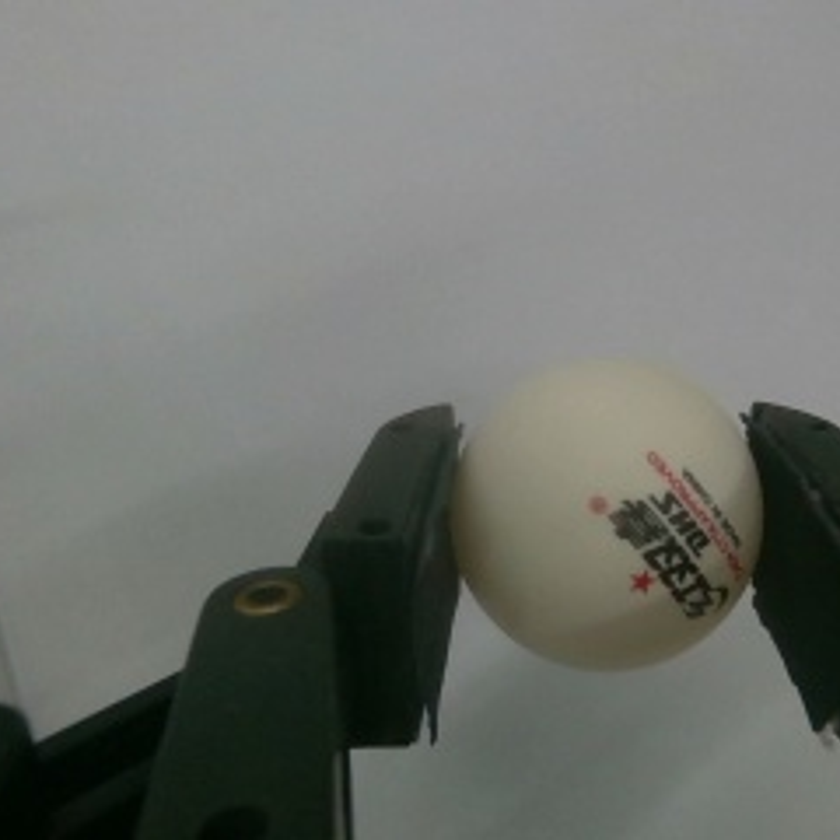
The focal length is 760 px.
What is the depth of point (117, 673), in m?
0.15
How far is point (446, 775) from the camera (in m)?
0.15
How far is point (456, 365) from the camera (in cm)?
19.8
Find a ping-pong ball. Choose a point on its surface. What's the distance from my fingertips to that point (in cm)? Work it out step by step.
Where the fingertips would meet: at (593, 470), depth ≈ 11.4 cm
Ping-pong ball: at (607, 484), depth ≈ 7.3 cm
Forward = object depth - fingertip depth = 7.3 - 11.4 = -4.1 cm
Right of the fingertips ≈ -0.2 cm
Down from the fingertips ≈ -0.1 cm
Total distance = √(forward² + right² + down²) = √((-4.1)² + (-0.2)² + (-0.1)²) = 4.1 cm
